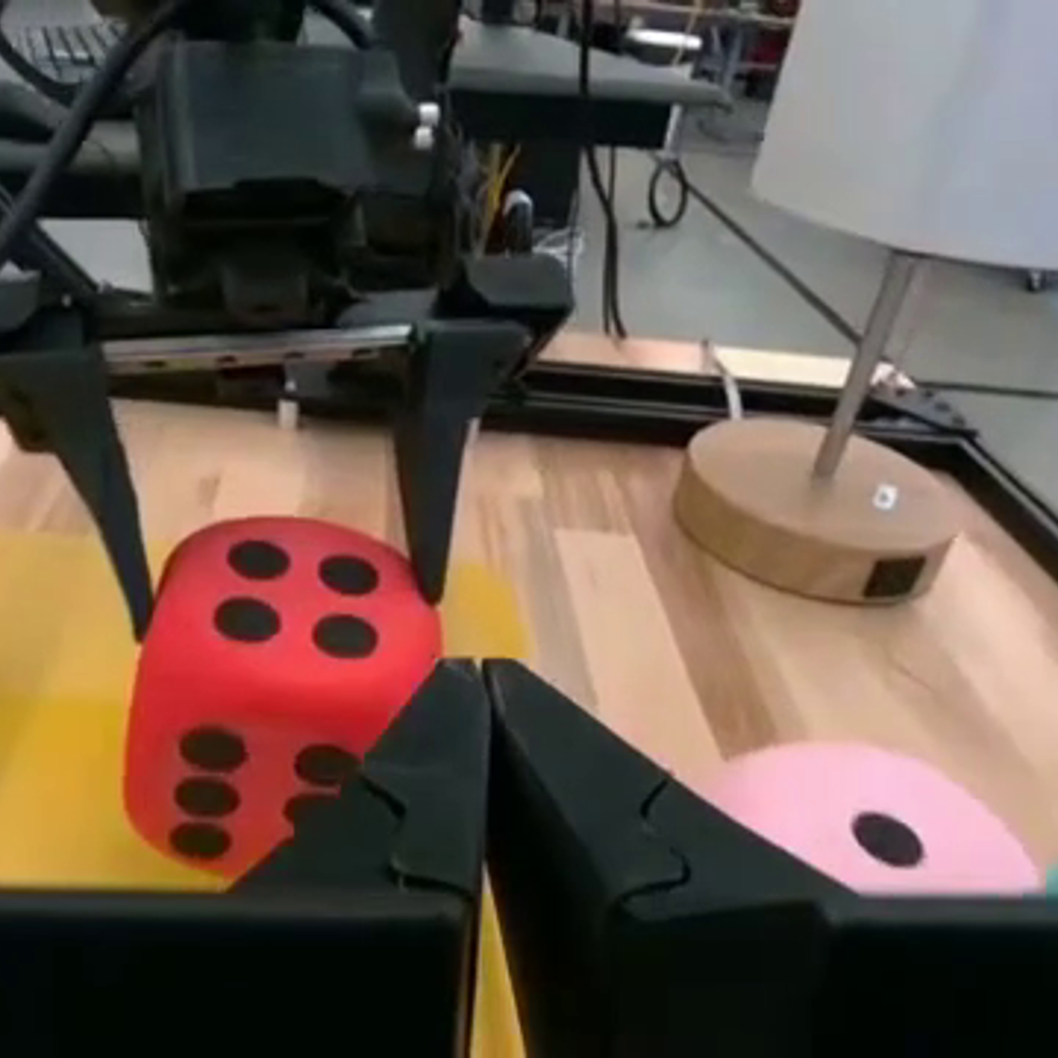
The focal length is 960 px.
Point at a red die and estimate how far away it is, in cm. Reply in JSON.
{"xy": [292, 636], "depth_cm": 24.2}
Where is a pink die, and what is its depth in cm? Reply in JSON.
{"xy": [853, 806], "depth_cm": 24.5}
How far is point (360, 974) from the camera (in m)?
0.035
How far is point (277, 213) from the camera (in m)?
0.243
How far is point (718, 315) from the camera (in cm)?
331.9
